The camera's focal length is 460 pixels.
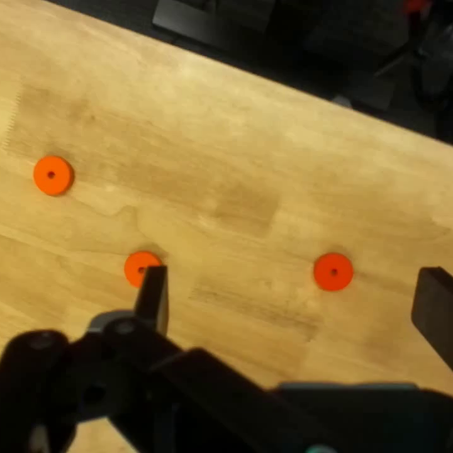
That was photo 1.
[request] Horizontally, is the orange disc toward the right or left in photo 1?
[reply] Left.
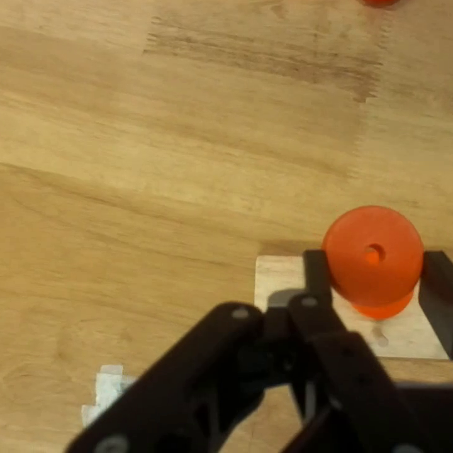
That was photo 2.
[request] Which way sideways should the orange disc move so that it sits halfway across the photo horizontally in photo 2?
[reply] Left.
